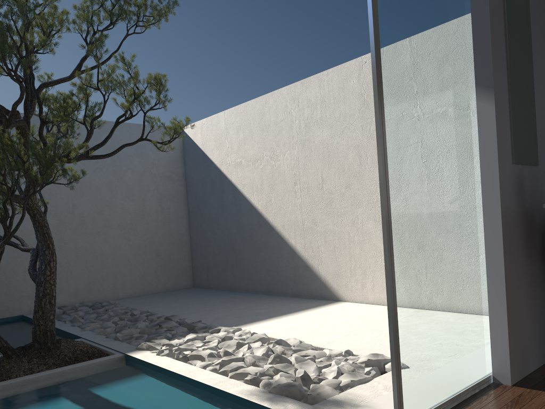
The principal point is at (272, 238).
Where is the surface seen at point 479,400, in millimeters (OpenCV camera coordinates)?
(1054, 823, 2400)

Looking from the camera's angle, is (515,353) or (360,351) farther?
(360,351)

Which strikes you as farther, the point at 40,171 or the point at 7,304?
the point at 7,304

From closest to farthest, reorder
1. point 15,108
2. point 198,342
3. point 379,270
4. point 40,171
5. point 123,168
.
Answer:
point 15,108, point 40,171, point 198,342, point 379,270, point 123,168

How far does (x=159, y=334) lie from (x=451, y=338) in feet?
9.39

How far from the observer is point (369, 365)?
307cm

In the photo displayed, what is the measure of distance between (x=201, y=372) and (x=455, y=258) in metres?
1.82

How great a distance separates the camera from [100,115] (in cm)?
324

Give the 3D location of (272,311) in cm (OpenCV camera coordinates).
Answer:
(0, 82, 530)

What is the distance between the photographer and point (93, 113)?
10.7ft

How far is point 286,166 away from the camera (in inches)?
244

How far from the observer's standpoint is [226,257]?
7.37 meters

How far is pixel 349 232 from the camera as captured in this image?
18.0 feet

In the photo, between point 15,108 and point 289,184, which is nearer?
point 15,108

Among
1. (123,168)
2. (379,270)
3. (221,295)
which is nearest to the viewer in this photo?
(379,270)

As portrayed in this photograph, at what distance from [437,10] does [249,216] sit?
4.70 metres

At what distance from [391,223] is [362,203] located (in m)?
3.30

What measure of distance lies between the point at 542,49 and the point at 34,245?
6264 mm

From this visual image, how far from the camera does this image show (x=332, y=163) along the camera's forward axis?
5.61 m

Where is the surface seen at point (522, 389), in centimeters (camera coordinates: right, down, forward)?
(133, 80, 250)

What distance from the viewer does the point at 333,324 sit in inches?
174

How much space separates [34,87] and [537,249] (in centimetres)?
354

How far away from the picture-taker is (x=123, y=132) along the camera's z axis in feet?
24.3
